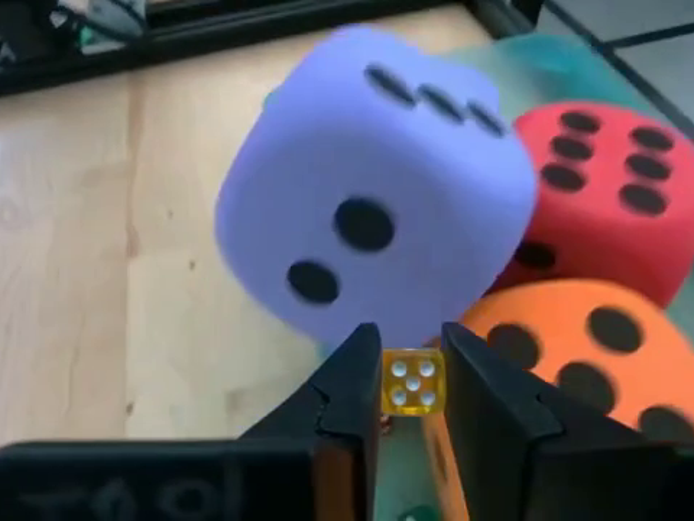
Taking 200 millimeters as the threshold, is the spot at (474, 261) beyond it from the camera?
nope
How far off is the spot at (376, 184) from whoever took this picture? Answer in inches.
4.7 inches
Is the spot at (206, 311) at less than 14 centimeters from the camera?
nope
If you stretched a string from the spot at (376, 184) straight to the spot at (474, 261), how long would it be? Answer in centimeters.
3.5 centimeters
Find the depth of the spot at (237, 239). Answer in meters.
0.143 meters
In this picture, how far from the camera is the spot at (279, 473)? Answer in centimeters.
3.6 centimeters
